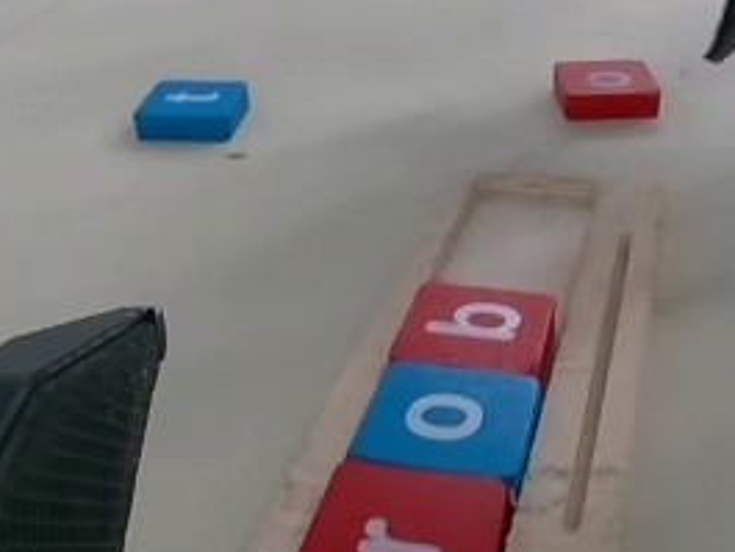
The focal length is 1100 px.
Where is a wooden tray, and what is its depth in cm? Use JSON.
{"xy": [572, 239], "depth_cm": 31.0}
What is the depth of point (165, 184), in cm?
35.3
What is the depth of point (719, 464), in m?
0.23
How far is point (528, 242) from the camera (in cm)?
30.9
